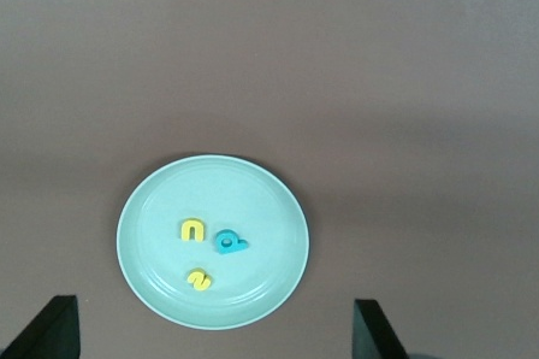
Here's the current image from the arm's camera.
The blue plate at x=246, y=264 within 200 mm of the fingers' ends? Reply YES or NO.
NO
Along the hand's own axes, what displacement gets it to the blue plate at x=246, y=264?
right 9 mm / down 116 mm / forward 332 mm
